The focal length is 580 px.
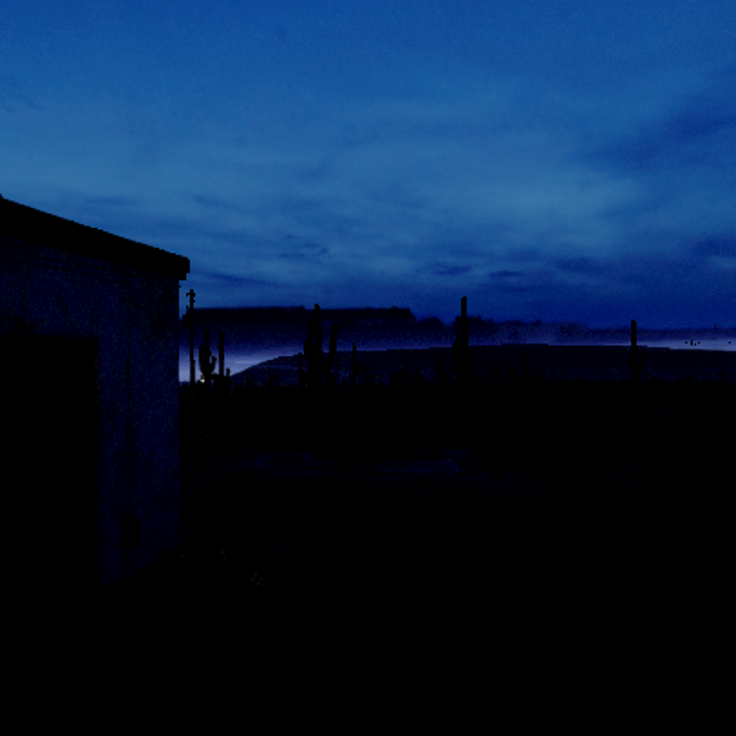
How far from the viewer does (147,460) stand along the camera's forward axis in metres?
6.30

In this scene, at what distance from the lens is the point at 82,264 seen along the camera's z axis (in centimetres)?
531

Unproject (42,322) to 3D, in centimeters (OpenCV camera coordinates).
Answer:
(-279, -39, 488)

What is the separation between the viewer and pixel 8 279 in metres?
4.54

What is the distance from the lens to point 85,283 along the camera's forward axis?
17.7ft

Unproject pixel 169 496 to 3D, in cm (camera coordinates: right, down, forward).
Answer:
(-229, 146, 669)

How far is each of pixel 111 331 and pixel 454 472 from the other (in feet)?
48.9

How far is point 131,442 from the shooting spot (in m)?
6.03

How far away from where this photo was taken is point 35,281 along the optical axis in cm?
481

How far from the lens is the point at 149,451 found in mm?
6332

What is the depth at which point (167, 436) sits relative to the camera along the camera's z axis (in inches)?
262

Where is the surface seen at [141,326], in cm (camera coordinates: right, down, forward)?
(-245, -45, 620)

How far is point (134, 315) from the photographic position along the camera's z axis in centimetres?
608
